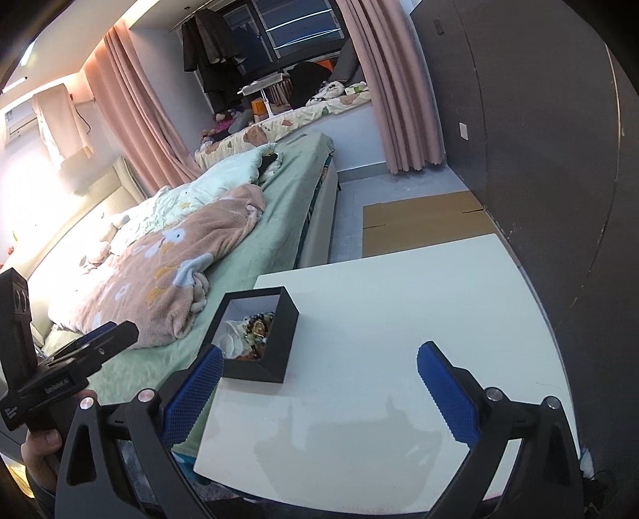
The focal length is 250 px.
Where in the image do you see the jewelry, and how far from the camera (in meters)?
[256, 327], 0.311 meters

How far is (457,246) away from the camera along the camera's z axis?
35.0cm

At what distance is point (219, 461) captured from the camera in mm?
218

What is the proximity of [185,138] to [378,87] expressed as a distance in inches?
66.22

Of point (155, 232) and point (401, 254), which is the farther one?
point (155, 232)

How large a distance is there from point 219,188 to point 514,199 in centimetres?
117.6

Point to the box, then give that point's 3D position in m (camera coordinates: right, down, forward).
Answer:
(276, 347), at (-0.052, 0.090, 0.285)

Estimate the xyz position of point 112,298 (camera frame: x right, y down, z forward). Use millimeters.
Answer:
(-593, 71, 514)

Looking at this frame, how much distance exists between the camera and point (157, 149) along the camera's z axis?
1.601 m

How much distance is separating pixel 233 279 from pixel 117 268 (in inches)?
33.54

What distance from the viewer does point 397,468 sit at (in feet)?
0.562

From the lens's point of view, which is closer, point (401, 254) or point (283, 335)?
point (283, 335)

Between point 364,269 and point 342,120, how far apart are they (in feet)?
5.016

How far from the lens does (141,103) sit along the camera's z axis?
1.240 metres

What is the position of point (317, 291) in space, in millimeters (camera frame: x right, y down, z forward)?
(-3, 28, 388)

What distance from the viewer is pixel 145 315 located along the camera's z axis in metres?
0.398

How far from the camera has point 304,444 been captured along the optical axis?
0.220 meters

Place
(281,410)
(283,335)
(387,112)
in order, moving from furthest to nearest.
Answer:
(387,112)
(283,335)
(281,410)

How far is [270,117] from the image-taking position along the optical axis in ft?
5.185
